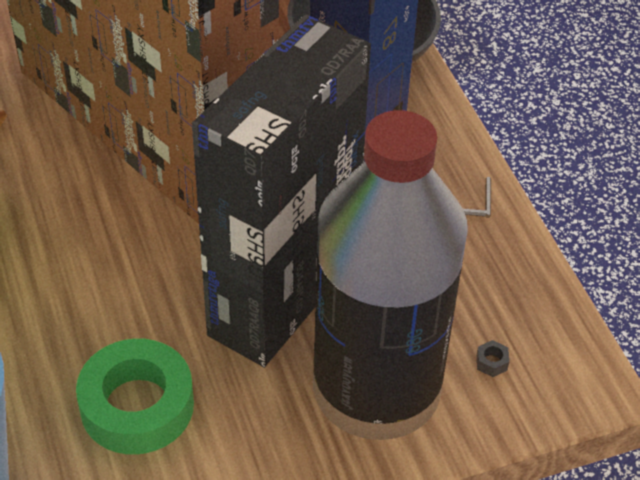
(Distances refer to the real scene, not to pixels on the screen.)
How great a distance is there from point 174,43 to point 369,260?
0.172 meters

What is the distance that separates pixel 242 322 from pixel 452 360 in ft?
0.376

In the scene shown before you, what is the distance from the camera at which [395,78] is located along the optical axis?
0.754 meters

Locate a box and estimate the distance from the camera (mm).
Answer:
(275, 181), 598 mm

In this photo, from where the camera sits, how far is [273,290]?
25.80 inches

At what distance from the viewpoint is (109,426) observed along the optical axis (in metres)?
0.646

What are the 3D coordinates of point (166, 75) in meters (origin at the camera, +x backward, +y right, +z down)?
(-0.689, -0.080, -0.086)

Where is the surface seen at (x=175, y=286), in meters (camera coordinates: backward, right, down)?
(-0.728, -0.080, 0.026)

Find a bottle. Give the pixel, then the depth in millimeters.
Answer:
(387, 283), 572 millimeters

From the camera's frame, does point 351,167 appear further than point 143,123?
No

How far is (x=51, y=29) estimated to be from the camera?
767 millimetres

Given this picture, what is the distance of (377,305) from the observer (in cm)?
58.4

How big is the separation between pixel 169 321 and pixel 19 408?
0.092m

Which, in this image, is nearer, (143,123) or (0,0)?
(143,123)

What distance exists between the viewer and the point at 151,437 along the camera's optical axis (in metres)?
0.649

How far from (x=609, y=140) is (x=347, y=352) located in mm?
1582

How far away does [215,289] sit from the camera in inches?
26.34

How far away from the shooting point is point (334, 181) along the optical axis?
2.170 ft

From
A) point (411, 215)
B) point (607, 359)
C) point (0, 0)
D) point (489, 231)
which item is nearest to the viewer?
point (411, 215)
